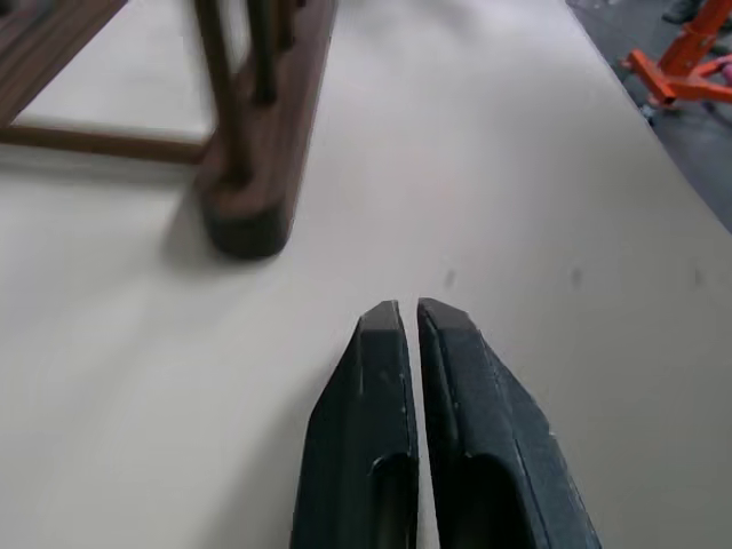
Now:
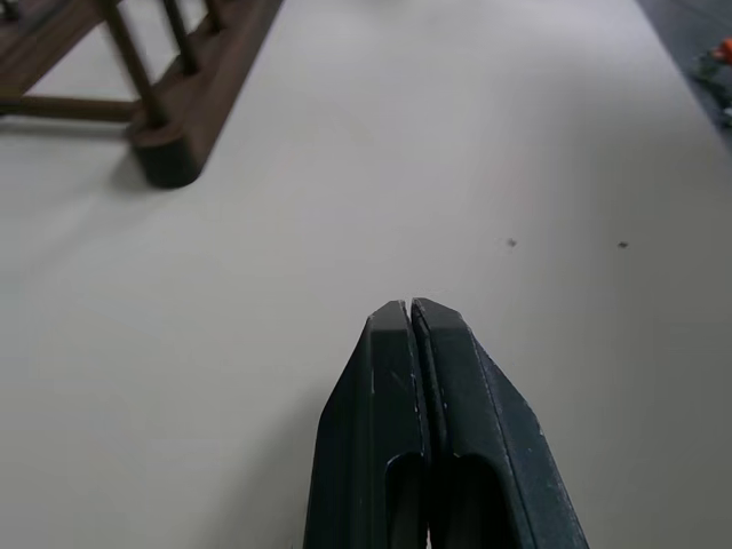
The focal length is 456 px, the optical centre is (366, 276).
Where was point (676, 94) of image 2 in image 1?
[614, 106]
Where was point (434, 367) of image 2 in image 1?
on the gripper
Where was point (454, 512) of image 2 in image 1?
on the gripper
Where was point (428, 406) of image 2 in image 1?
on the gripper
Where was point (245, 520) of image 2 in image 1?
out of view
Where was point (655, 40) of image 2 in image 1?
[586, 47]
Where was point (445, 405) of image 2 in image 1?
on the gripper
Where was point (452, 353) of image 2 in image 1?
on the gripper
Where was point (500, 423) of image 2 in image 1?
on the gripper
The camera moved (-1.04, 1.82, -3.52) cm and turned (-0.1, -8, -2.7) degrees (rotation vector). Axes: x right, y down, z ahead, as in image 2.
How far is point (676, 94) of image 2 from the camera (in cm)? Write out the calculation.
Same point in image 1: (614, 106)
Lens distortion: small
Corrected for the turn = (614, 106) rotated by (0.1, 8, 2.7) degrees = (713, 104)
Disparity in x = 713 - 676 = 37 px
Pixels from centre = 713 - 366 = 347 px
Depth = (focal length * move right - pixels from centre * move ahead) / disparity = (456 * (-1.04) - 347 * (-3.52)) / 37 = (-474.24 - (-1221.44)) / 37 = 747.2 / 37 = 20.2 cm
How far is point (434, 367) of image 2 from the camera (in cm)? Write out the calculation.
Same point in image 1: it moves with the camera, so can't triangulate
Depth: about 7.1 cm
